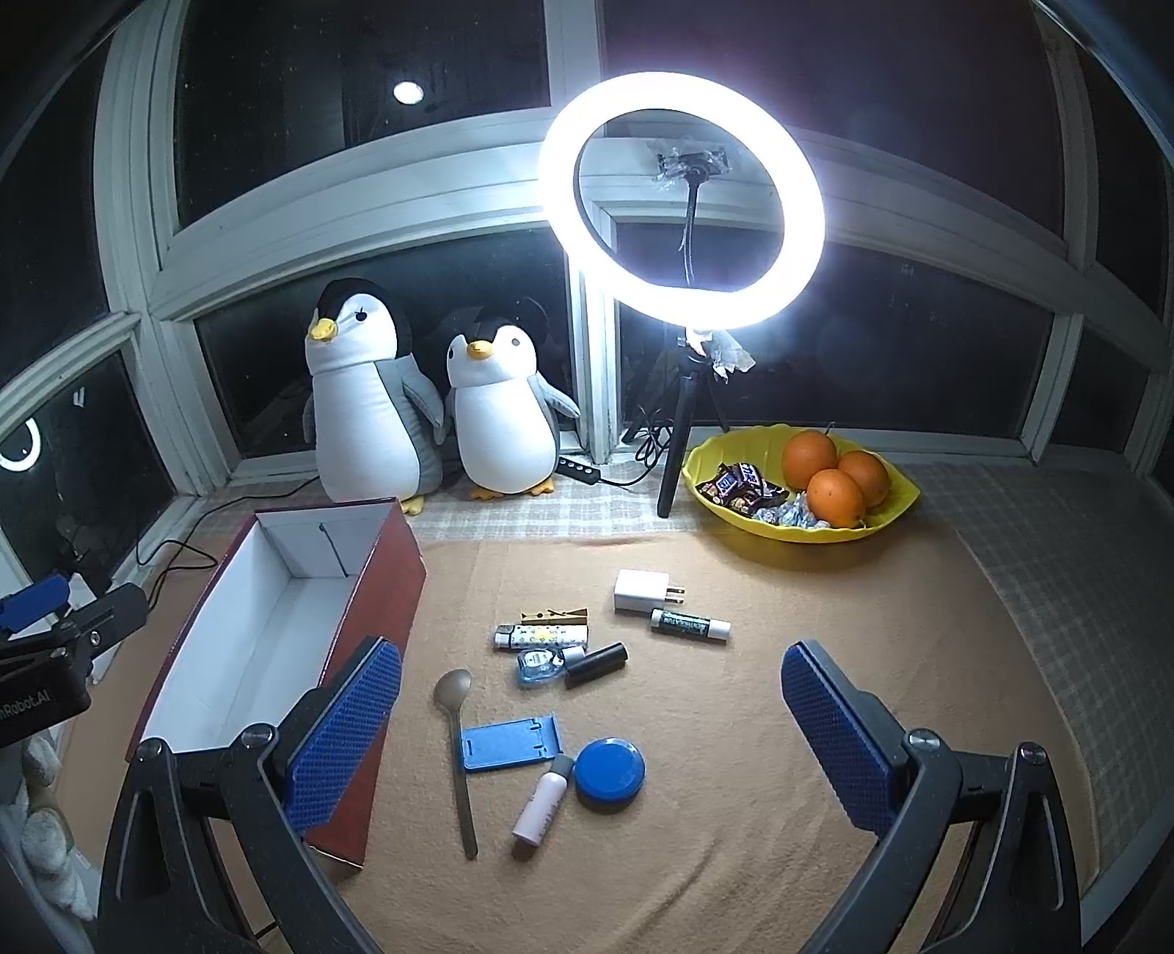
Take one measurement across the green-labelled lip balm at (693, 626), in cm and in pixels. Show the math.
True size ≈ 7.2 cm
Edge pixels: (650, 619), (729, 633)
Apparent size = √((729 − 650)² + (633 − 619)²) = 80 px
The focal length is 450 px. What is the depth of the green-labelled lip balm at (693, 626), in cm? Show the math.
Depth = focal length × true size / apparent size = 450 × 7.2 / 80 = 40.5 cm
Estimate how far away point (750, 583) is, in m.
0.432
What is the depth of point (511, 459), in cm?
52.5
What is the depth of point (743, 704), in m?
0.329
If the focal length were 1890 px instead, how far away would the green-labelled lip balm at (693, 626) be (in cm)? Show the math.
Depth = focal length × true size / apparent size = 1890 × 7.2 / 80 = 170.1 cm
